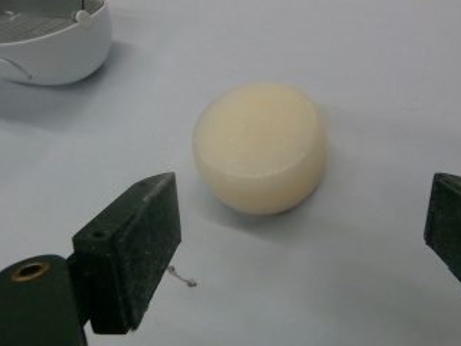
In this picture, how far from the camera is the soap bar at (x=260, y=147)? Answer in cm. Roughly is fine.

Depth: 14 cm.

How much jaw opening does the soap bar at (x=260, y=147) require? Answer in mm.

About 62 mm.

